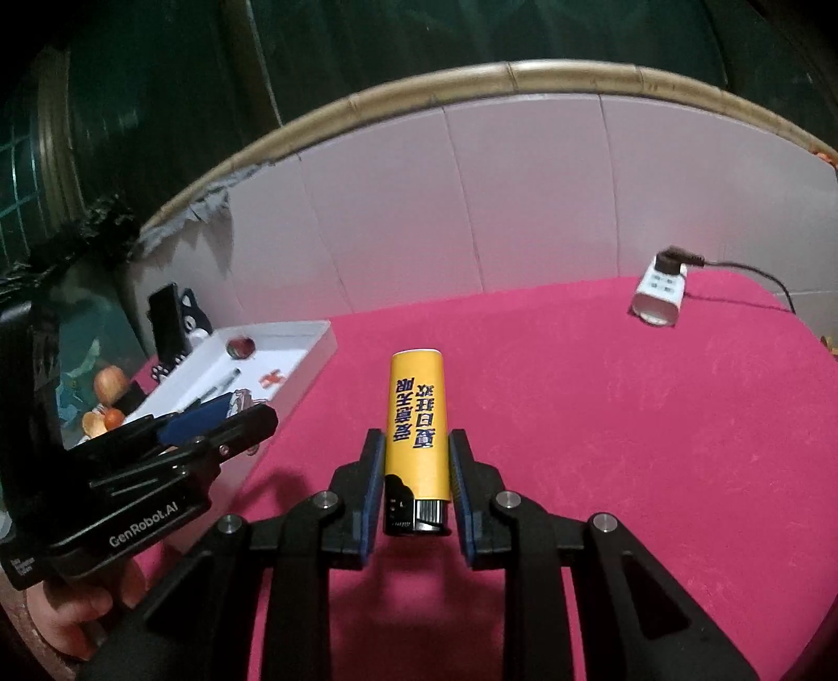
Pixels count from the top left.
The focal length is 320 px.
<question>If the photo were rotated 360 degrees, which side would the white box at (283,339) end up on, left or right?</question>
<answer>left</answer>
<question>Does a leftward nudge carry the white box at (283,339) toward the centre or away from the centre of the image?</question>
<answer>away from the centre</answer>
